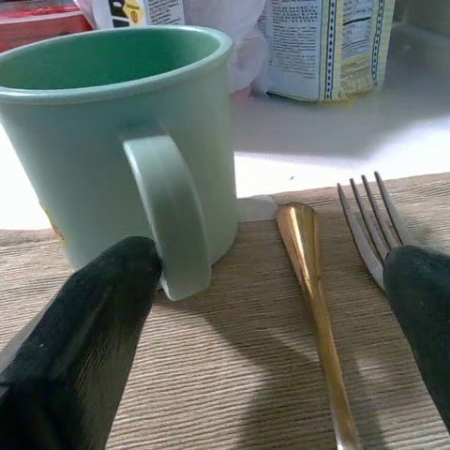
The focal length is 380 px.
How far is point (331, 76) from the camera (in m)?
0.265
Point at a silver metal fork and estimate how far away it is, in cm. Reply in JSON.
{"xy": [368, 219], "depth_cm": 16.5}
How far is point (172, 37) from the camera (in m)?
0.154
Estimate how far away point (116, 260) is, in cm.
8.6
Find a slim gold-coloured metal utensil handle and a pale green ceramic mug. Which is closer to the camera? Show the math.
Slim gold-coloured metal utensil handle: pixel (311, 299), depth ≈ 13.5 cm
Pale green ceramic mug: pixel (114, 141), depth ≈ 10.2 cm
Compare the depths: 10.2 < 13.5
Closer to the camera: pale green ceramic mug
